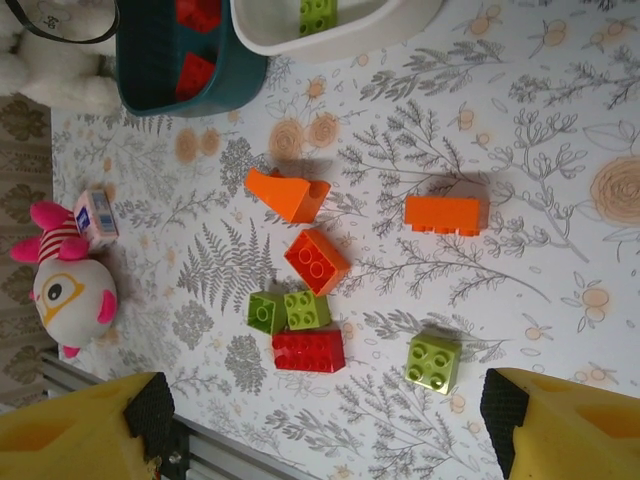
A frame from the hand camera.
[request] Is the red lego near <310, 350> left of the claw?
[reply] Yep
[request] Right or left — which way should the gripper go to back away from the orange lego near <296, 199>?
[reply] right
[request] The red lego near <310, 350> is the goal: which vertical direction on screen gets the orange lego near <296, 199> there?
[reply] down
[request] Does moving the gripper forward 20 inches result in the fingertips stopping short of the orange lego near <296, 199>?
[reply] Nope
